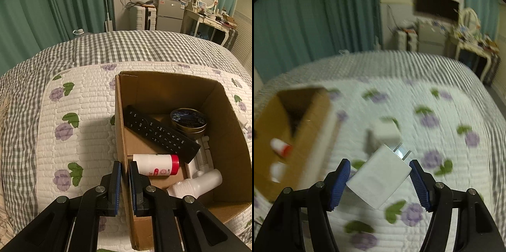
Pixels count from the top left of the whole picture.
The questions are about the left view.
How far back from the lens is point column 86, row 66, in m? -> 0.320 m
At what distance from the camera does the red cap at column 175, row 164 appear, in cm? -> 17.9 cm
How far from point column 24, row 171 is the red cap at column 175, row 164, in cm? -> 34.3 cm
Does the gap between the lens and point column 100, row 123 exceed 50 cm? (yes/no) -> no
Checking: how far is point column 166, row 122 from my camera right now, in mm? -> 243 mm
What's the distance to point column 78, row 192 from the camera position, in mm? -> 196 mm
